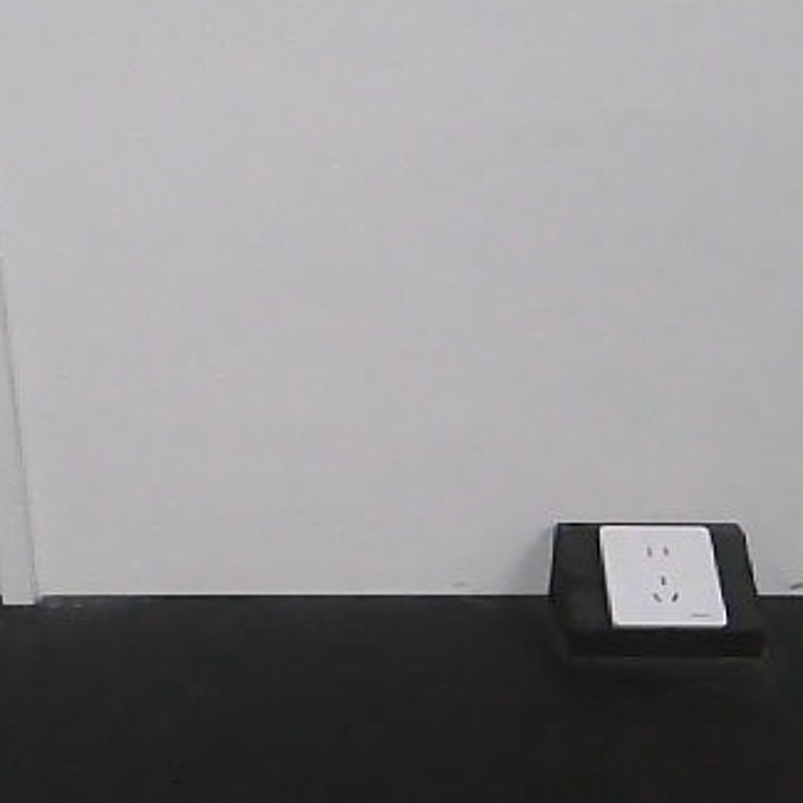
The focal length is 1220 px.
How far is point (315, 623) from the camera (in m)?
0.97
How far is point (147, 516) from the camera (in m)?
0.98
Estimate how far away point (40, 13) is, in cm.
82.2
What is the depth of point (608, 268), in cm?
89.1
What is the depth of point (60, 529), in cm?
98.2
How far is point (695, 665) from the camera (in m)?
0.92
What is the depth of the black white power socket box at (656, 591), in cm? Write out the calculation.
Edges: (656, 524), (656, 658)
Physical size ≈ 10.6 cm
Apparent size = 658 − 524 = 134 px
Distance = focal length × physical size / apparent size = 1220 × 10.6 / 134 = 96.5 cm
